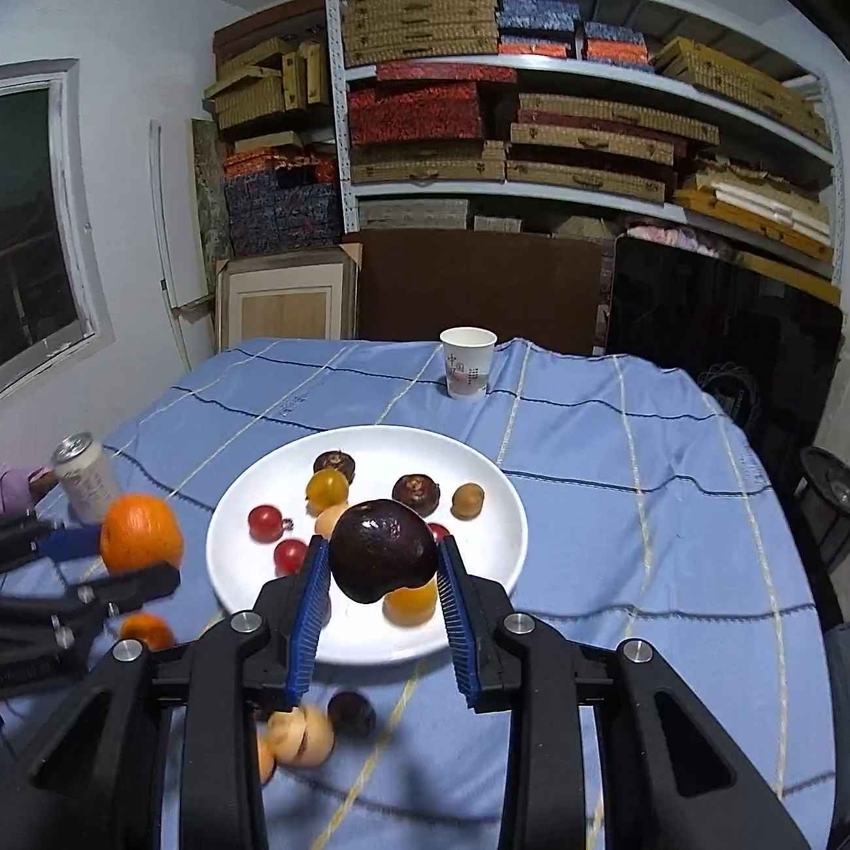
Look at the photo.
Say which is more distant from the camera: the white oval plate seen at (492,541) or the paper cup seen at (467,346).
paper cup

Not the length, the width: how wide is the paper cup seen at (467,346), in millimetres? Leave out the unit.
59

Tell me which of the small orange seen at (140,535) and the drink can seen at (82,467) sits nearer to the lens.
small orange

